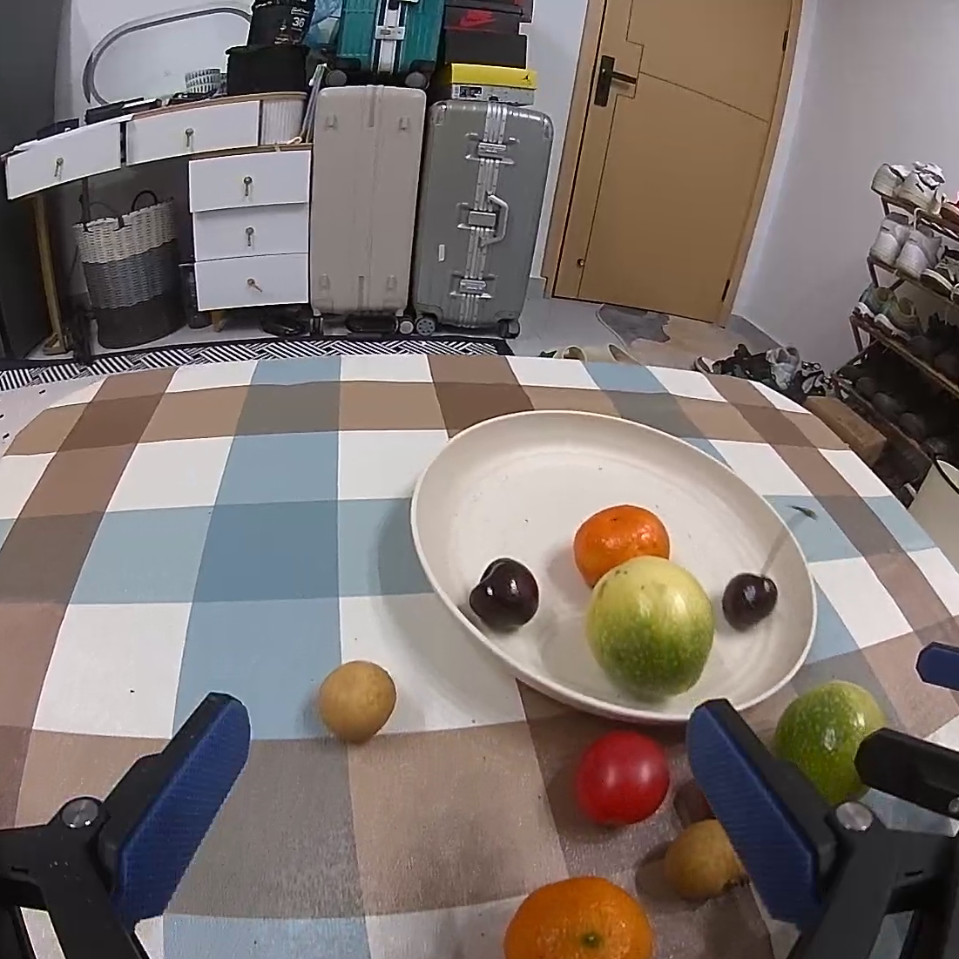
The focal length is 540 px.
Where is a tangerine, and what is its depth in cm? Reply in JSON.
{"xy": [622, 543], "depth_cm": 24.4}
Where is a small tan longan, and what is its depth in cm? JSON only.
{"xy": [358, 699], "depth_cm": 18.7}
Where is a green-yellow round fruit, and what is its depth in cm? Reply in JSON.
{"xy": [650, 630], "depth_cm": 19.4}
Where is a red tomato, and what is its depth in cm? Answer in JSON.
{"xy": [622, 778], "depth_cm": 17.1}
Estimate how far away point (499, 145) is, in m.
1.54
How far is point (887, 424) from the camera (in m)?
1.33
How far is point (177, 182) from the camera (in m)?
1.55
